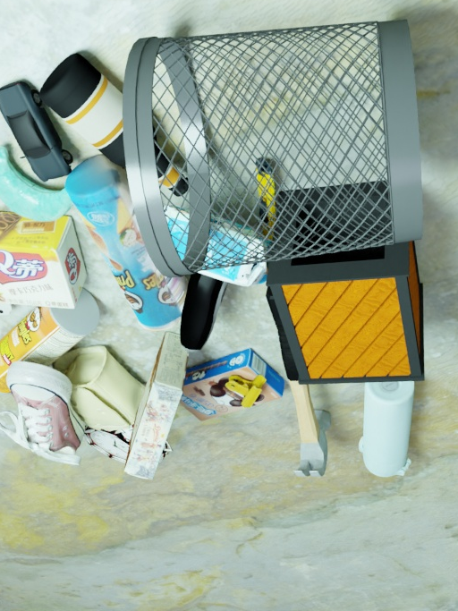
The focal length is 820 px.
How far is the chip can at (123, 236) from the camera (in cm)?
96.1
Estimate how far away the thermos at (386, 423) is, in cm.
116.6
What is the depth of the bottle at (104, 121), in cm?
84.5
